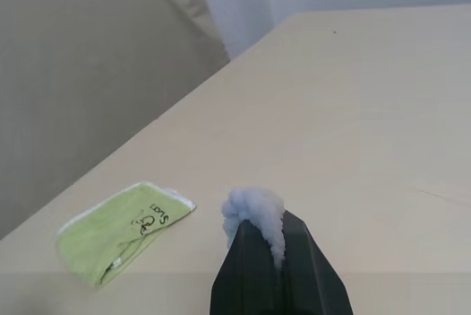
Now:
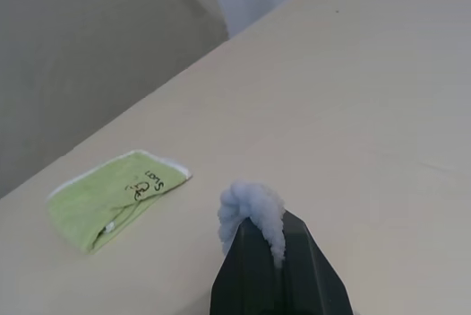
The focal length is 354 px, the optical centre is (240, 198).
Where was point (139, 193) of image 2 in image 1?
[144, 227]
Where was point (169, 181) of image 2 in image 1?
[174, 214]
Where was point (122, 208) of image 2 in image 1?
[128, 243]
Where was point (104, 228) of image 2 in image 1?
[111, 264]
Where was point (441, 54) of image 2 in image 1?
[436, 76]
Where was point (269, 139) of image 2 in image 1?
[271, 168]
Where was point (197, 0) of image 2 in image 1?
[196, 24]
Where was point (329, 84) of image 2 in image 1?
[327, 110]
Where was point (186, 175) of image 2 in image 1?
[190, 207]
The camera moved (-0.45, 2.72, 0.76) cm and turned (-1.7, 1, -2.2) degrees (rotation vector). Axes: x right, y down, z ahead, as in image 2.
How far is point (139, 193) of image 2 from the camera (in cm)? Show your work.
Match in image 1: (144, 227)
Lens distortion: small
With the camera's turn undone = (144, 227) rotated by (1.7, -1, 2.2) degrees = (137, 213)
Disparity in y = 213 - 193 = 20 px
Pixels from centre = 213 - 198 = 15 px
Depth = (focal length * move down - pixels from centre * move ahead) / disparity = (354 * 2.72 - 15 * 0.76) / 20 = (962.88 - 11.4) / 20 = 951.48 / 20 = 47.6 cm
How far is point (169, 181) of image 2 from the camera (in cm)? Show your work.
Match in image 1: (174, 214)
Lens distortion: small
With the camera's turn undone = (174, 214) rotated by (1.7, -1, 2.2) degrees = (167, 201)
Disparity in y = 201 - 181 = 20 px
Pixels from centre = 201 - 198 = 3 px
Depth = (focal length * move down - pixels from centre * move ahead) / disparity = (354 * 2.72 - 3 * 0.76) / 20 = (962.88 - 2.28) / 20 = 960.6 / 20 = 48.0 cm
